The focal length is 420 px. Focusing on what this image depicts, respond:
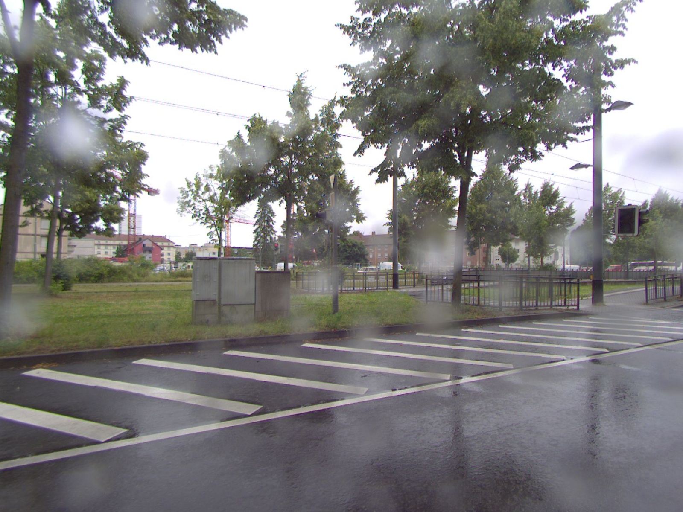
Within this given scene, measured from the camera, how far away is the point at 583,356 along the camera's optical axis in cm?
685

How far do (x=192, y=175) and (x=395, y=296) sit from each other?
66.9 ft

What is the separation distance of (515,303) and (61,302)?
14.3m

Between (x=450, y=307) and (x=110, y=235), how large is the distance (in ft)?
76.9

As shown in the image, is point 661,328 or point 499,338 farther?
point 661,328

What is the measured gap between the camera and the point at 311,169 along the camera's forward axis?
19571mm

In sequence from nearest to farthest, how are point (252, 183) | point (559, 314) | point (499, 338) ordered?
point (499, 338) < point (559, 314) < point (252, 183)

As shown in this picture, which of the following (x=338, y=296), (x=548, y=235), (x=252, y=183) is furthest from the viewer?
(x=548, y=235)

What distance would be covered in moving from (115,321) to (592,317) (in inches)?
456

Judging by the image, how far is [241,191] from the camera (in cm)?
1951

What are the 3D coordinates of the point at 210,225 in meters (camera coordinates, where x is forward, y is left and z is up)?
(30.69, 9.70, 2.15)

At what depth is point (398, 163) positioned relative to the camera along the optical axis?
10.4 meters

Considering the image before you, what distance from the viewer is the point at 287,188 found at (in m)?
19.9

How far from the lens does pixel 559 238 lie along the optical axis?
5244cm

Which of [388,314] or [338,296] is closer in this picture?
[388,314]

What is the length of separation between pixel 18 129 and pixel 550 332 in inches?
406

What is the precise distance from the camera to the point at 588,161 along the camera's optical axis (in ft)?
50.7

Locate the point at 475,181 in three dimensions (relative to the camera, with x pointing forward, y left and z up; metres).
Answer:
(46.88, -14.71, 7.79)

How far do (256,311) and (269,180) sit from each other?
1429 cm

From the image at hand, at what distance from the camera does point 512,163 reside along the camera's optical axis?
12902 mm

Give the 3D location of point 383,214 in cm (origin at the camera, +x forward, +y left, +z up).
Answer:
(4110, -400, 383)

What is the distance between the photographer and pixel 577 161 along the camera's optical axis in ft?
52.1
